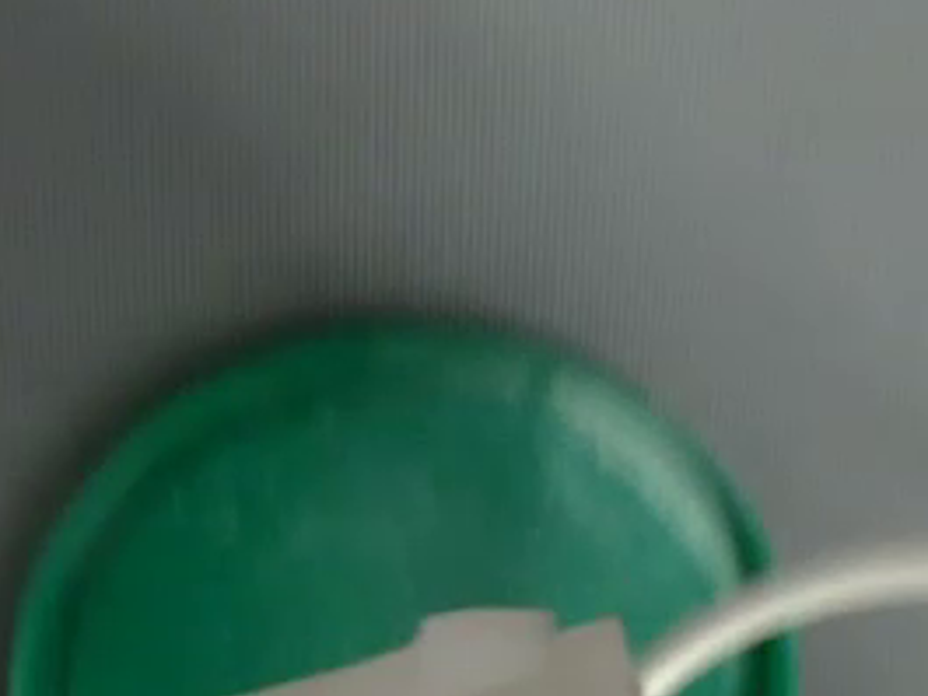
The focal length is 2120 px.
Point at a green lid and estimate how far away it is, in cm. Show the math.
Location: (376, 477)
Edge pixels: (15, 639), (671, 426)
Size in pixels = √((671 − 15)² + (639 − 426)²) = 690 px
Real size ≈ 7.5 cm
Depth = focal length × real size / size in pixels = 2120 × 7.5 / 690 = 23.0 cm
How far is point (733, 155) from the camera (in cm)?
22.0
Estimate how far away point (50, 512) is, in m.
0.230
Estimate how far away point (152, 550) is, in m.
0.229
